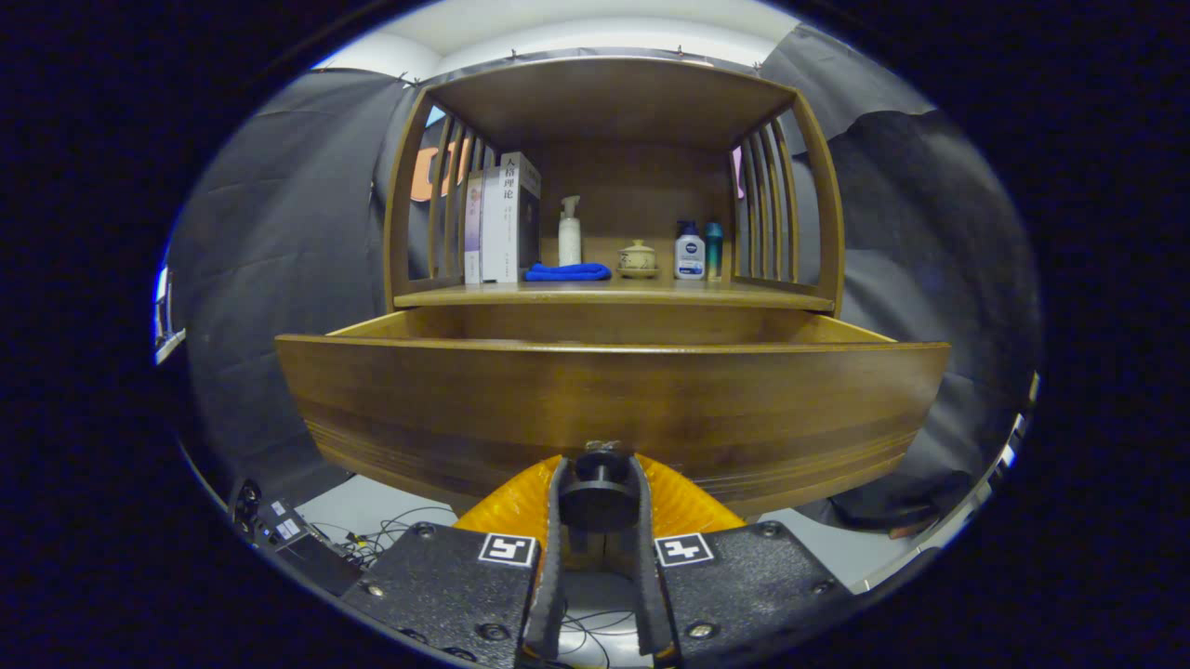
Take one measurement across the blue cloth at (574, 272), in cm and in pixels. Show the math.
True size ≈ 14.4 cm
Endpoints: (527, 272), (610, 272)
Apparent size = 610 − 527 = 83 px
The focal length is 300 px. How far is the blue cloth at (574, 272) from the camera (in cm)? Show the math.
Depth = focal length × true size ÷ apparent size = 300 × 14.4 ÷ 83 = 52.0 cm
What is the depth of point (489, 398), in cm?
14.2
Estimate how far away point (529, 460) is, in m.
0.150
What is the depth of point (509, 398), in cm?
14.2
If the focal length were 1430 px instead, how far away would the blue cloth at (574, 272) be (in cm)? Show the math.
Depth = focal length × true size ÷ apparent size = 1430 × 14.4 ÷ 83 = 248.1 cm
